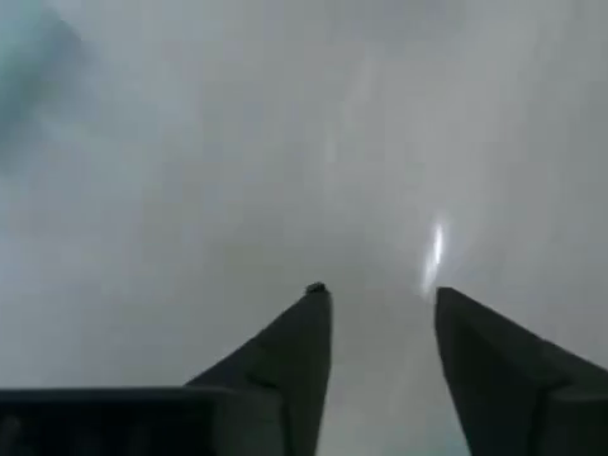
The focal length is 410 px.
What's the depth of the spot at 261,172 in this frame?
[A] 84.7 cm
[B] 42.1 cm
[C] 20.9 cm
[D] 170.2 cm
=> C
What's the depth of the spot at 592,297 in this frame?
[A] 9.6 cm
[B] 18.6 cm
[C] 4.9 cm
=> B
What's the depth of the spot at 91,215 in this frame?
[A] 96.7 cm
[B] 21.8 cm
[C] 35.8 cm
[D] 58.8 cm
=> B
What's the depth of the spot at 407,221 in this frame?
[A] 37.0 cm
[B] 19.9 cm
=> B
